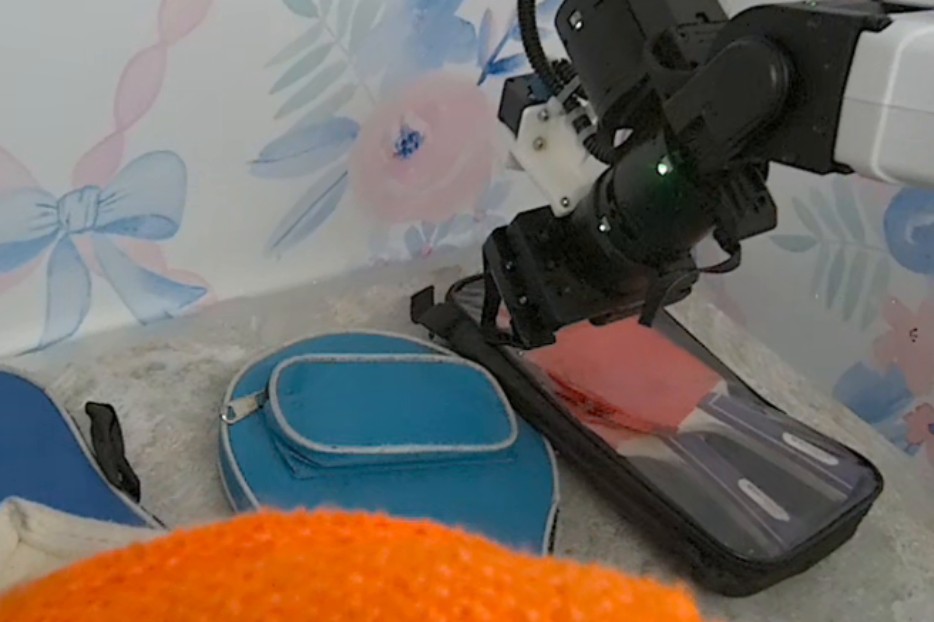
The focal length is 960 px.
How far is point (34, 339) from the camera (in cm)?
62.6
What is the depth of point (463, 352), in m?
0.641
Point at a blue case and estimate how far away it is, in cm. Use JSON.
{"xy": [362, 420], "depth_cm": 54.3}
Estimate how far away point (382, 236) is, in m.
0.755
